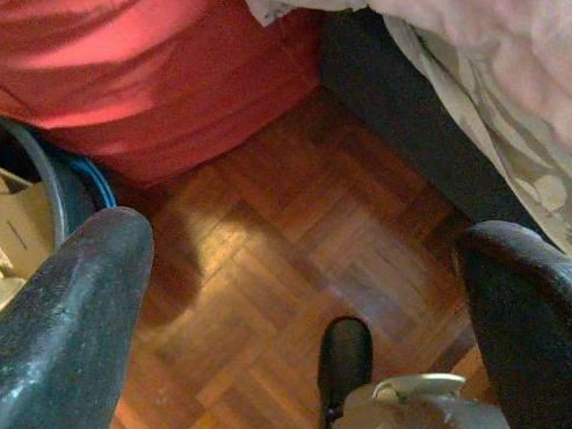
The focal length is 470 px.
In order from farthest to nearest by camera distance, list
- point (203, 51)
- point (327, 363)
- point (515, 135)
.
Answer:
1. point (327, 363)
2. point (203, 51)
3. point (515, 135)

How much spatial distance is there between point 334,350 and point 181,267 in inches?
9.46

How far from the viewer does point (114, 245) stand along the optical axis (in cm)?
7.9

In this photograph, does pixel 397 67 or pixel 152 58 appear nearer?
pixel 152 58

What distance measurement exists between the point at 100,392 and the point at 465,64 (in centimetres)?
37.6

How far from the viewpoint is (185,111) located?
0.48 metres

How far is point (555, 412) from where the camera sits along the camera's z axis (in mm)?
70

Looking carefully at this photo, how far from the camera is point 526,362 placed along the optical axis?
78 mm

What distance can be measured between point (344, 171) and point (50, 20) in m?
0.45

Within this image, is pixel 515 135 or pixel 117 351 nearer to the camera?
pixel 117 351

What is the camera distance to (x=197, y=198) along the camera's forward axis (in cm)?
66.9

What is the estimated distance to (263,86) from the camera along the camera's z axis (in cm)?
55.4

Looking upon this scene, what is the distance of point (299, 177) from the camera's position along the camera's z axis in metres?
0.67

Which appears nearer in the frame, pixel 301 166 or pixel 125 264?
pixel 125 264

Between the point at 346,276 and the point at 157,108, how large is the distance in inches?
13.66

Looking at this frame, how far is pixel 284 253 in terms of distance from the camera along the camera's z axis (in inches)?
25.85

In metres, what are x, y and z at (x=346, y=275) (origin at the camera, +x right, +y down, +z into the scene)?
(0.083, 0.084, 0.651)

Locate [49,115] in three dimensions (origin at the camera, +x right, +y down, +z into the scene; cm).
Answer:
(-19.8, -8.3, 38.1)

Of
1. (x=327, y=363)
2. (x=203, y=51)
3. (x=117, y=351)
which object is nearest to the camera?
(x=117, y=351)

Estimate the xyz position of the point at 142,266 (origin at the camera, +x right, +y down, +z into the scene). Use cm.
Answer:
(-2.8, 1.0, 8.9)

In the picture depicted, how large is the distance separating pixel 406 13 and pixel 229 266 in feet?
1.40

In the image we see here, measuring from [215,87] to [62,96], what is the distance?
6.37 inches

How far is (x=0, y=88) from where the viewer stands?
0.33 meters
